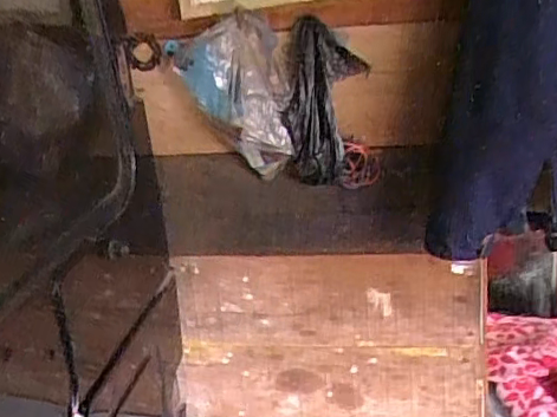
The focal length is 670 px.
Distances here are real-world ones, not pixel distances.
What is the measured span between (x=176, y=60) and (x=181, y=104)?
0.068 metres

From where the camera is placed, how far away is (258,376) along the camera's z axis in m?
1.214

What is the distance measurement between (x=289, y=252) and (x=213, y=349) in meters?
0.239

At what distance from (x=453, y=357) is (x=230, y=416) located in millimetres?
431

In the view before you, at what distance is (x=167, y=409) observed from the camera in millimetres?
1255

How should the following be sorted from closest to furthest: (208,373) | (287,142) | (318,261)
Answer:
(287,142) < (318,261) < (208,373)

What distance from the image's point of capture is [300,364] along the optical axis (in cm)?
118.9

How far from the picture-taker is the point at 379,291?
1.108 metres

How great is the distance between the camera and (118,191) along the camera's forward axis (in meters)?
1.052

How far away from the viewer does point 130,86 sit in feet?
3.294

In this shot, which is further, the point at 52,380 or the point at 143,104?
the point at 143,104

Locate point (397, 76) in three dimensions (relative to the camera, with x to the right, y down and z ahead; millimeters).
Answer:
(184, -204, 1021)

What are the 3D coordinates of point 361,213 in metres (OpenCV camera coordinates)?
(0.135, 0.008, 1.082)

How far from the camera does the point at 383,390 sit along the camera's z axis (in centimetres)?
117.7

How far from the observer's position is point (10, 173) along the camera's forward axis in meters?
1.045

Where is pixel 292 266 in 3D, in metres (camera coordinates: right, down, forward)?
(0.024, 0.098, 1.124)

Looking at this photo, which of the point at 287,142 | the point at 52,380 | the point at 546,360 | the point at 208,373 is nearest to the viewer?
the point at 52,380

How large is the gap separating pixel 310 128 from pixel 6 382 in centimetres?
52.9

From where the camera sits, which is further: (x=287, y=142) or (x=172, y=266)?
(x=172, y=266)

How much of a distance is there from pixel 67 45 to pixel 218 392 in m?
0.674

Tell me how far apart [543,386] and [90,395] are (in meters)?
1.233

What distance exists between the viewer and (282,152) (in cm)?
99.2
